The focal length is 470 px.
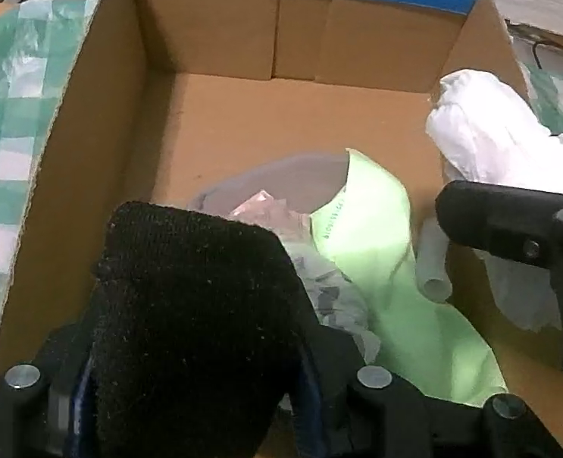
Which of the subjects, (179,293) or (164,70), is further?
(164,70)

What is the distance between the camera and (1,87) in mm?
301

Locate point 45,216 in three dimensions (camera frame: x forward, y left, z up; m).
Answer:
(0.174, 0.097, 0.003)

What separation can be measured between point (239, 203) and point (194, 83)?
0.113 meters

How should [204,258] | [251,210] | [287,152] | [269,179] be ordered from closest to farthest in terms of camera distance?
[204,258]
[251,210]
[269,179]
[287,152]

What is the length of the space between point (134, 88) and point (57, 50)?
0.094 m

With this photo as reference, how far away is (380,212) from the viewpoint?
24.0 centimetres

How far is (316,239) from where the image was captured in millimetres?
247

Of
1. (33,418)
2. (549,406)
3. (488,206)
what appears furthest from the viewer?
(549,406)

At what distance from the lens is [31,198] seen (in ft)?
0.525

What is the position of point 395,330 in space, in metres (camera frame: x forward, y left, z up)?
(0.216, -0.056, -0.049)

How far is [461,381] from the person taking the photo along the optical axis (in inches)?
8.36

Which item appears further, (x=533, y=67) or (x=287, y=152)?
(x=533, y=67)

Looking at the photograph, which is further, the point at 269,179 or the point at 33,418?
the point at 269,179

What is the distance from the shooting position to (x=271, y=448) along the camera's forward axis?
0.238 metres

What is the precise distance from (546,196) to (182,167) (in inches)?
9.37

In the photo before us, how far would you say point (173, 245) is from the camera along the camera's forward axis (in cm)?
9.0

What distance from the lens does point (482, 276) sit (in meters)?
0.250

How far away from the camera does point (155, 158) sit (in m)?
0.297

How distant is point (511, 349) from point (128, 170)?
25.3 cm

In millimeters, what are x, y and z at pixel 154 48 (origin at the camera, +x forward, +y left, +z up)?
(302, 88, 128)
